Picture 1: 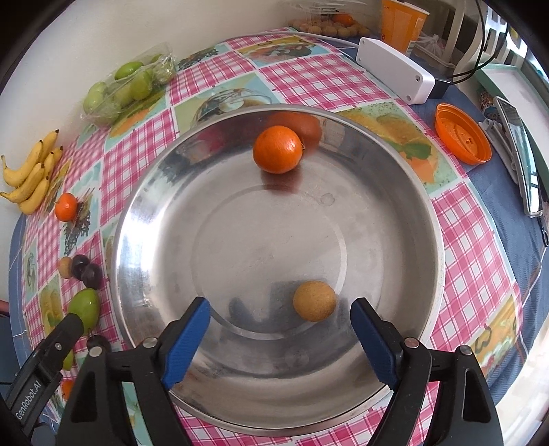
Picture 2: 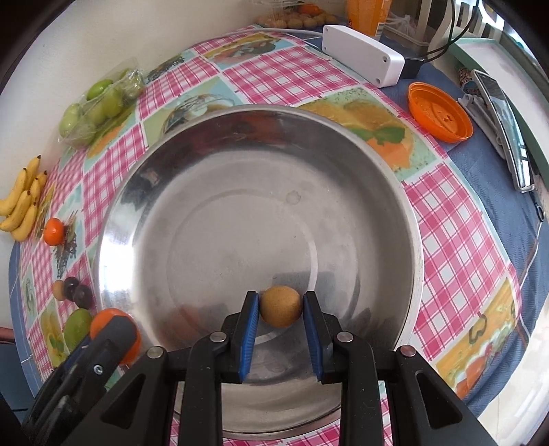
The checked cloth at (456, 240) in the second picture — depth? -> Around 125 millimeters.
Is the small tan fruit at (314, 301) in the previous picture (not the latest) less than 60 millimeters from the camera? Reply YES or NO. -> NO.
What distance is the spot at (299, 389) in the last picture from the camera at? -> Around 114 millimeters.
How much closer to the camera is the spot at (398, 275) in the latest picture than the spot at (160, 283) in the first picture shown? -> 39 millimeters.
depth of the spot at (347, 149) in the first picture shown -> Around 144 millimeters.
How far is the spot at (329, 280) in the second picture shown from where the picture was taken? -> Around 135 millimeters.
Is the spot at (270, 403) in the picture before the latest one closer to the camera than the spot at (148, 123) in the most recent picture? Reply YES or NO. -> YES.
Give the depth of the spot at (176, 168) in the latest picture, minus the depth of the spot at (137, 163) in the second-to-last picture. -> -33 millimeters.
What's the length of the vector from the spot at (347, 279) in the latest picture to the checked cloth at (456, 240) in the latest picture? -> Around 103 millimeters.
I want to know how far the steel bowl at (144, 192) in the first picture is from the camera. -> Around 143 millimeters.
